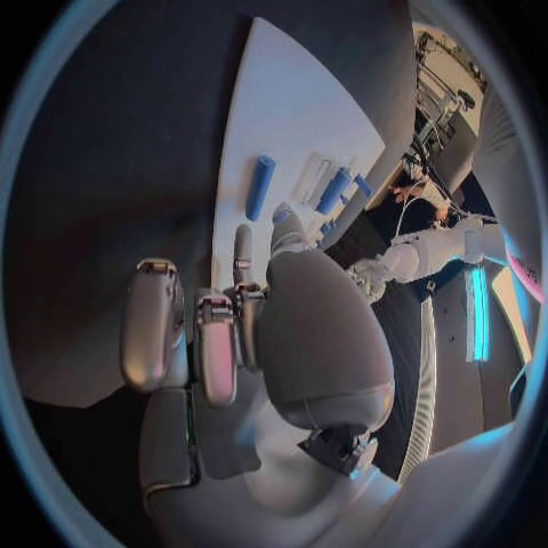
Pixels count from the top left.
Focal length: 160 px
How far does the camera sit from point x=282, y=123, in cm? 9.9 cm
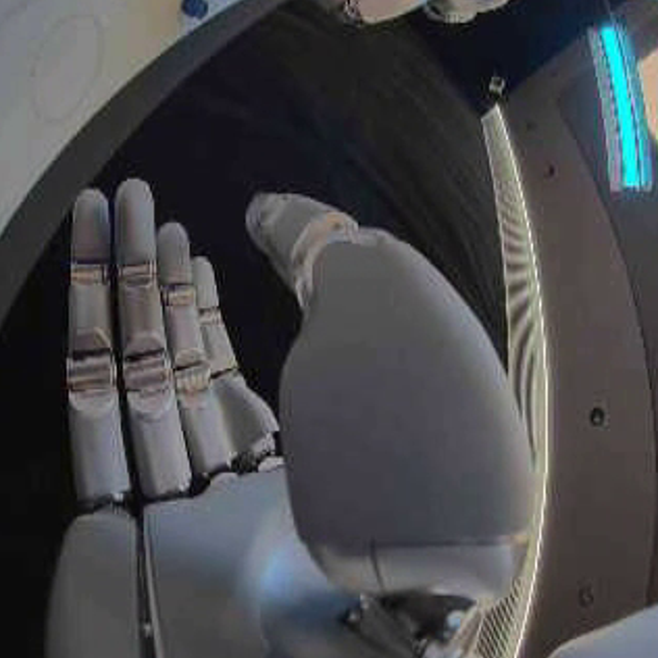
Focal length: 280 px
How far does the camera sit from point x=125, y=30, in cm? 12.3 cm
